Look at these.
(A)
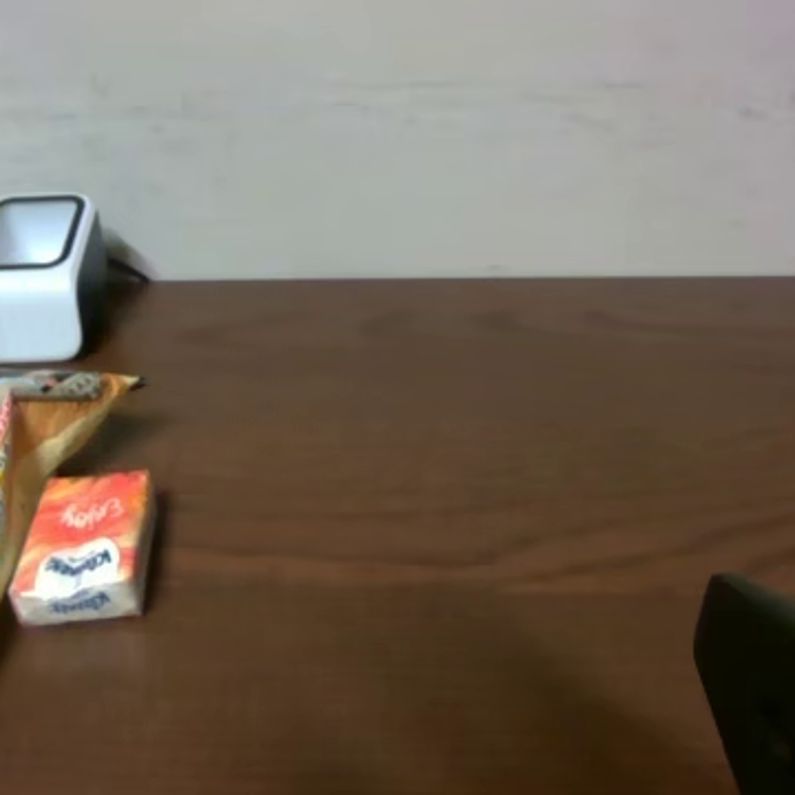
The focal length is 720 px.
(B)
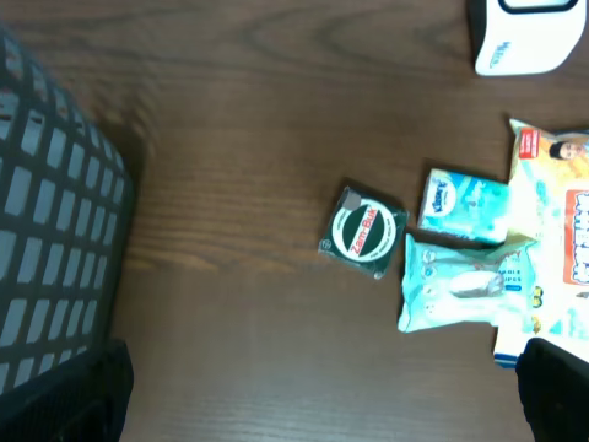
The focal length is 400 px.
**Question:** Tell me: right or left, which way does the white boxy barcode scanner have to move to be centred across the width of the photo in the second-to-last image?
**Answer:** Right.

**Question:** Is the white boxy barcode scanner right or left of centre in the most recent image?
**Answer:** Right.

